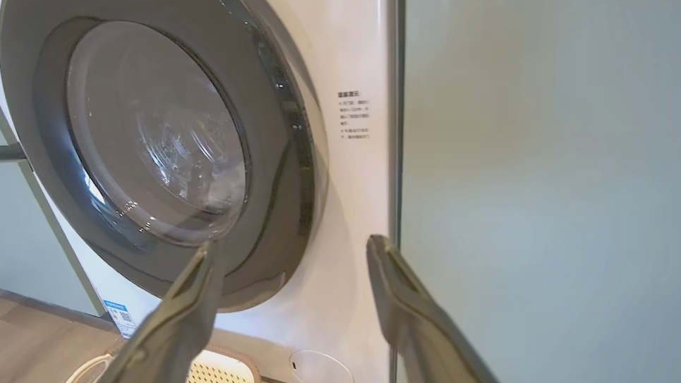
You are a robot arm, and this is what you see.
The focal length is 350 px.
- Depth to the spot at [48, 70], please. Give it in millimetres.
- Around 411 millimeters
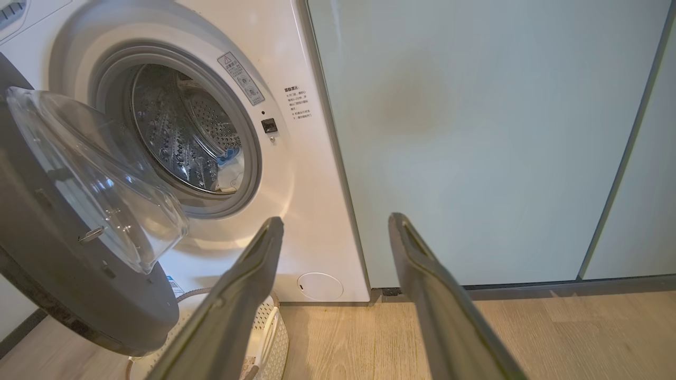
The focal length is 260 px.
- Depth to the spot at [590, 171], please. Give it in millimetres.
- Around 376 millimeters
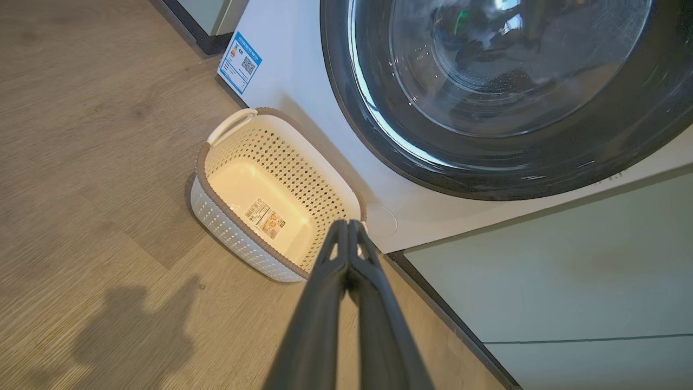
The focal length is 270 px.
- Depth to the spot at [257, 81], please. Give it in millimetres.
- Around 548 millimeters
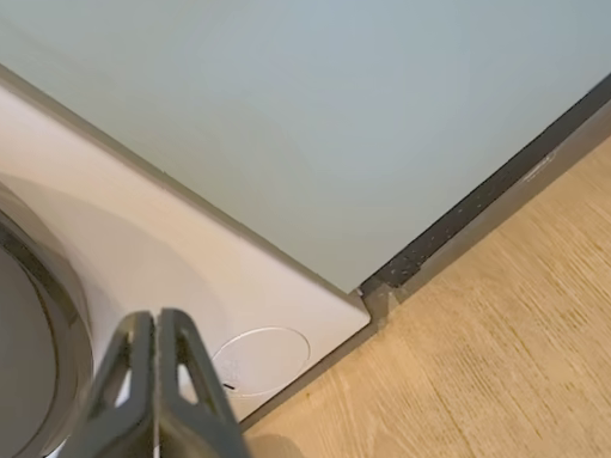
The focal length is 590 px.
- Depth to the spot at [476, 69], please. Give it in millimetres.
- Around 497 millimeters
